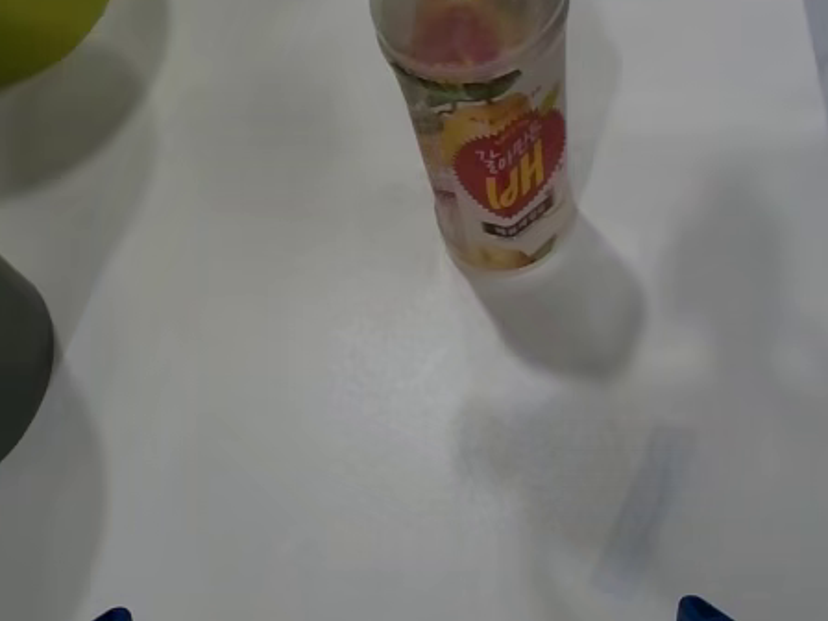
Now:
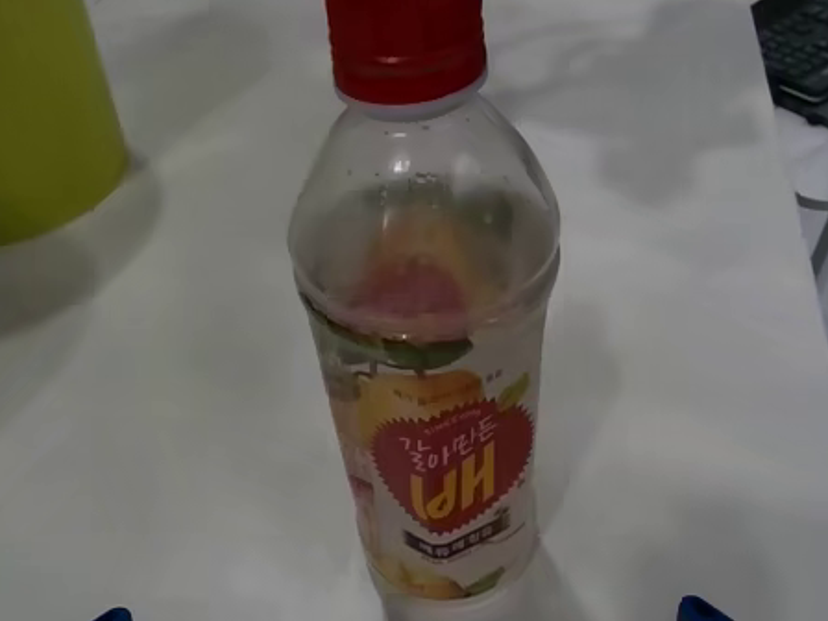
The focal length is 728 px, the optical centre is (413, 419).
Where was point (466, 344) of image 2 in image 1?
[517, 74]
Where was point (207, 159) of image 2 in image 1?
out of view
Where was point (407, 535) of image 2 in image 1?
[485, 224]
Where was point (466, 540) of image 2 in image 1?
[528, 218]
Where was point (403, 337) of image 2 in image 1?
[473, 79]
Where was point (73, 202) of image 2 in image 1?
[85, 8]
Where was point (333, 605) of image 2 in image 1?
[435, 294]
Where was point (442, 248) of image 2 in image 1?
[492, 8]
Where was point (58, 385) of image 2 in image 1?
[156, 183]
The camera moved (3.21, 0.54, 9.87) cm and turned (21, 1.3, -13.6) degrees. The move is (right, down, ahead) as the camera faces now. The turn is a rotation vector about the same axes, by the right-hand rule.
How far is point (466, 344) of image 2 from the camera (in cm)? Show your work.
Same point in image 1: (517, 74)
Lens distortion: small
With the camera's turn undone = (517, 74) rotated by (-21, -1.3, 13.6) degrees = (533, 390)
Shift in x = 533 - 466 = 67 px
Pixels from centre = 533 - 413 = 120 px
Depth = (focal length * move right - pixels from centre * move ahead) / shift = (728 * 3.21 - 120 * 9.87) / 67 = (2336.88 - 1184.4) / 67 = 1152.48 / 67 = 17.2 cm
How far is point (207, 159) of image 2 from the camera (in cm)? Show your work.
Same point in image 1: out of view, so can't triangulate
Estimated depth ~ 49.3 cm
